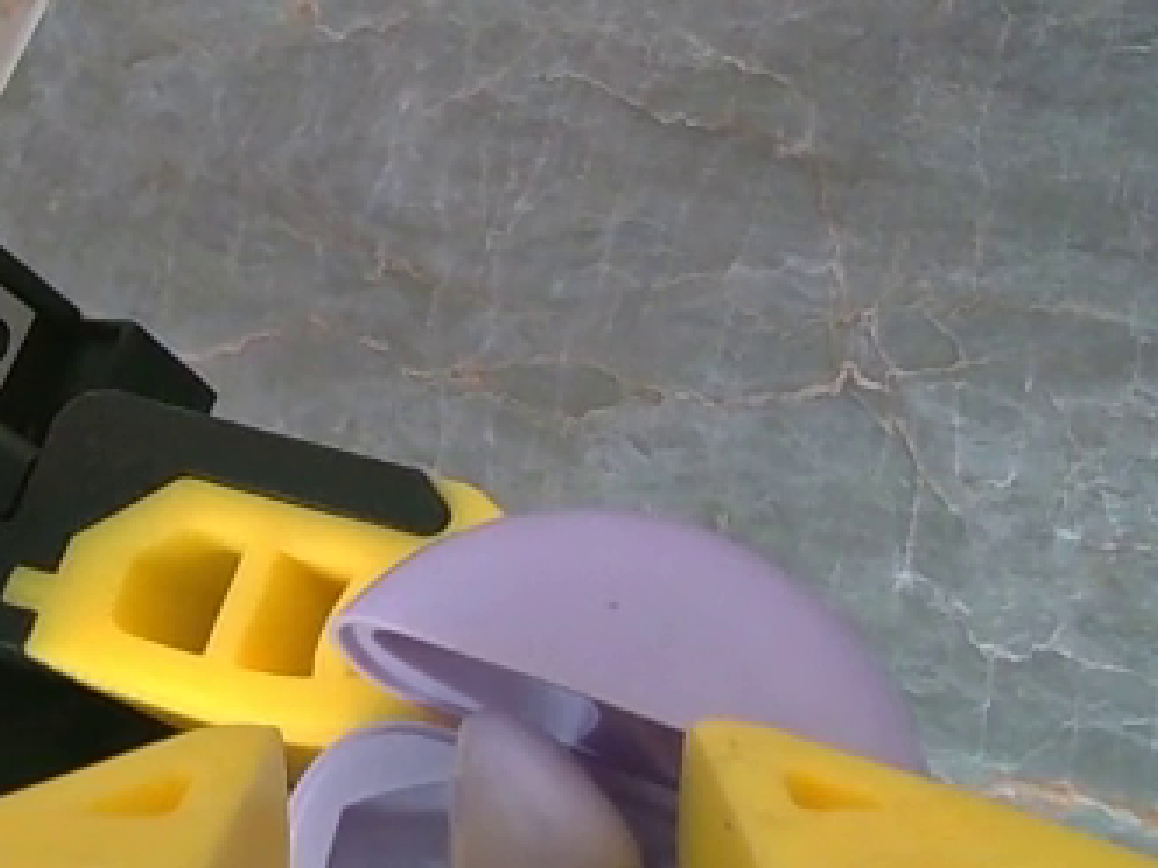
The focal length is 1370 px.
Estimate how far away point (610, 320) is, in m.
0.402
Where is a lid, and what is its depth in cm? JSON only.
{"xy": [648, 621], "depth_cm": 9.5}
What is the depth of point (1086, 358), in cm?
31.8
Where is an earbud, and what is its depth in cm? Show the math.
Location: (544, 852)
Edges: (449, 857), (641, 857)
Size in pixels = 641 - 449 = 192 px
Physical size ≈ 1.4 cm
Depth = focal length × physical size / size in pixels = 1370 × 1.4 / 192 = 10.0 cm
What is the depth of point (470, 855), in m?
0.098
